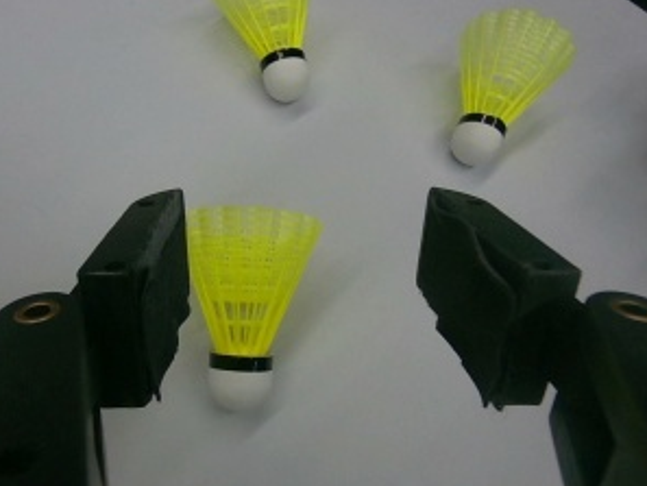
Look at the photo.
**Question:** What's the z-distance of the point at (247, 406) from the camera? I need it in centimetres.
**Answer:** Around 18.9 cm.

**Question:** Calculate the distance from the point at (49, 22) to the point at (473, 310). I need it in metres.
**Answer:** I'd say 0.299 m.

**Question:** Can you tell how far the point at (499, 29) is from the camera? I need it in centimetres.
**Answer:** 27.5 cm or so.

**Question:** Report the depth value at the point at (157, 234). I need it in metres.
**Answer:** Close to 0.085 m.

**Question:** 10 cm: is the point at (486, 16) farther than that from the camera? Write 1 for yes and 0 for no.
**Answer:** 1

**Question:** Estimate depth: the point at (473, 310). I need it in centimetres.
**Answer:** Maybe 8.9 cm.

